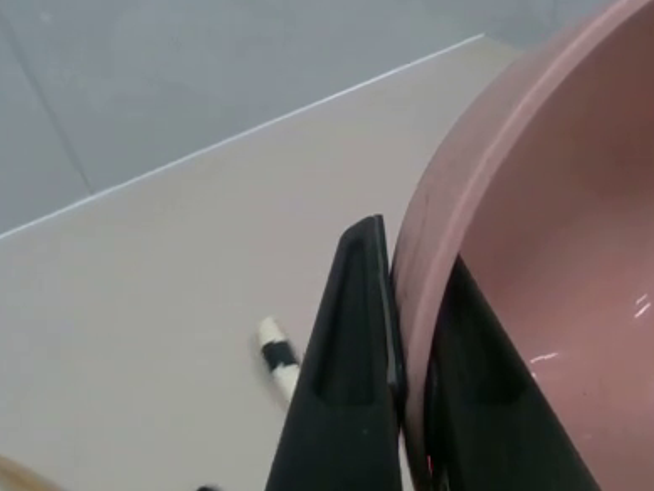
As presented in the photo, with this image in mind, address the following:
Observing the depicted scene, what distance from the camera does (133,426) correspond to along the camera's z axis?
0.40 m

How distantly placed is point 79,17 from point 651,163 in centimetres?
56.0

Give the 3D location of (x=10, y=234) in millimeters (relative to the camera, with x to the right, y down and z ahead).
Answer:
(-348, -12, 620)

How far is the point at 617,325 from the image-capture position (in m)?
0.16

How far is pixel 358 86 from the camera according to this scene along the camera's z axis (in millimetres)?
803

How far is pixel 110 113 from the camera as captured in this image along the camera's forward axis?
621mm

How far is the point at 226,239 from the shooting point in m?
0.58

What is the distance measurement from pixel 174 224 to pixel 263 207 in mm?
98

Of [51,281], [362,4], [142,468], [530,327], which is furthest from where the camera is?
[362,4]

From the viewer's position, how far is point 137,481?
0.37m

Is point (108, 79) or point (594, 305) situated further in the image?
point (108, 79)

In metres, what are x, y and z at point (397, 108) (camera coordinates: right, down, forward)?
(0.096, -0.185, 0.749)

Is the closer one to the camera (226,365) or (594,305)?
(594,305)

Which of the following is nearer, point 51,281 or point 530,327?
point 530,327

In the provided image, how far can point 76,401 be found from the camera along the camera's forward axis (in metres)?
0.43

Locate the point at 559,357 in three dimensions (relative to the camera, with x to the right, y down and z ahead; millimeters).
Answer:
(67, 32, 155)

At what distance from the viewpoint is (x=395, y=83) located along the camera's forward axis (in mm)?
803

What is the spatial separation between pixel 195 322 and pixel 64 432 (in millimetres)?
131

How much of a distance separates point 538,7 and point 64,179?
31.18 inches

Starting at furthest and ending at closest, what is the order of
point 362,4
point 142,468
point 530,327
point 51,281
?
point 362,4
point 51,281
point 142,468
point 530,327

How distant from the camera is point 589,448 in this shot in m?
0.15

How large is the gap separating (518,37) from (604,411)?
911mm

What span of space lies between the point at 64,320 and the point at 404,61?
0.59 meters
